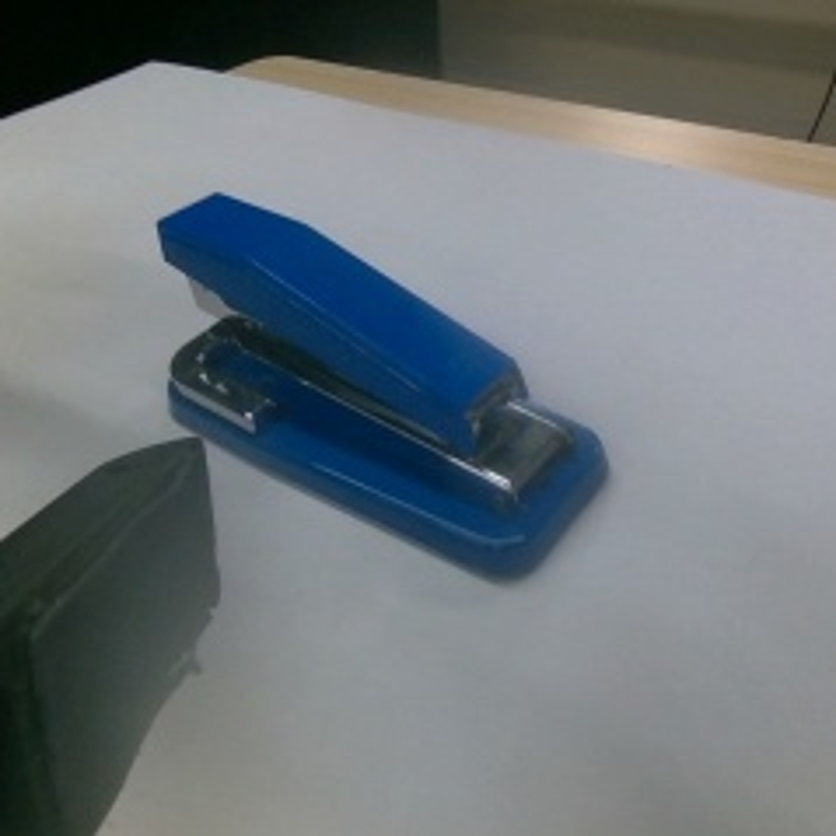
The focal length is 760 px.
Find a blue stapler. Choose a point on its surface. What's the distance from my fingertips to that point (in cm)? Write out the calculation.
Where the fingertips would meet: pixel (548, 463), depth: about 11.2 cm
Blue stapler: pixel (337, 379), depth: about 20.4 cm
Ahead = object depth - fingertip depth = 20.4 - 11.2 = 9.2 cm
Right of the fingertips: about -4.9 cm
Down from the fingertips: about -1.7 cm
Total distance = sqrt(ahead^2 + right^2 + down^2) = sqrt(9.2^2 + (-4.9)^2 + (-1.7)^2) = 10.6 cm
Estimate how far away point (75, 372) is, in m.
0.257
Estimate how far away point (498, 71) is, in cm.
151.0
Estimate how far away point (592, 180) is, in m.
0.332
